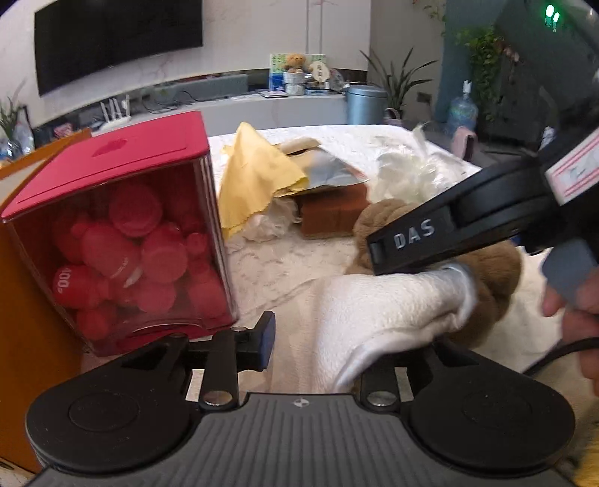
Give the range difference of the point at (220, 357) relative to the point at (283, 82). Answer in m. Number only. -1.51
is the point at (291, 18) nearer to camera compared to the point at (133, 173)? no
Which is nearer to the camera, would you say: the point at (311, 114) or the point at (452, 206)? point at (452, 206)
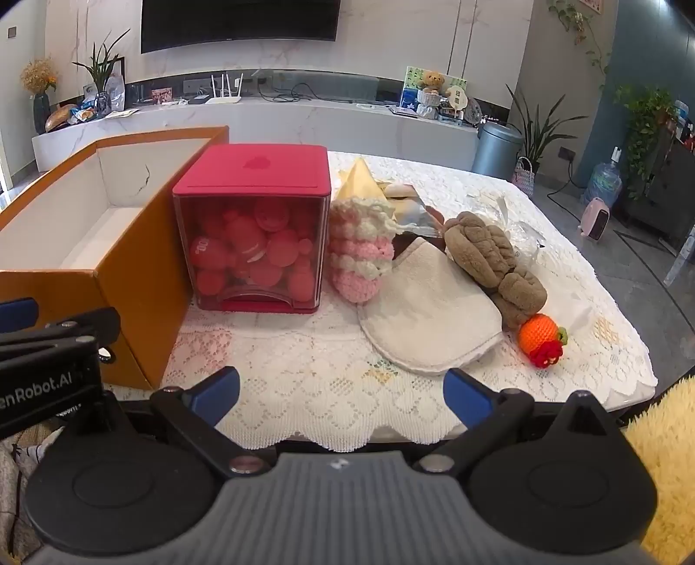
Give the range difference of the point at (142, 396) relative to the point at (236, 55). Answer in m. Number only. -1.25
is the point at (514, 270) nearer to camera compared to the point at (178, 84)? yes
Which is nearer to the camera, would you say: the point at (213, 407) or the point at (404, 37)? point at (213, 407)
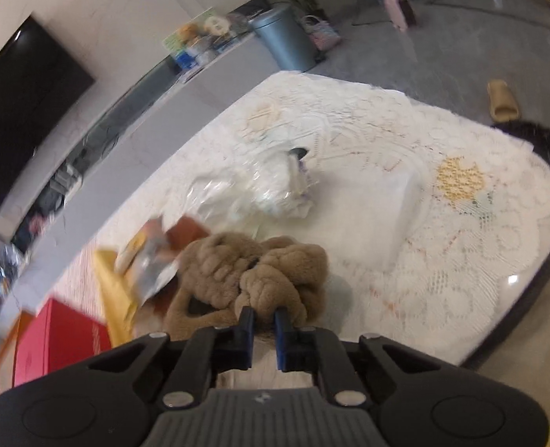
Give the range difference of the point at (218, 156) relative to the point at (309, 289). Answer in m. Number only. 0.26
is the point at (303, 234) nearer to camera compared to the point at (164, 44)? yes
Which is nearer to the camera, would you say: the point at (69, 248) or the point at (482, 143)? point at (482, 143)
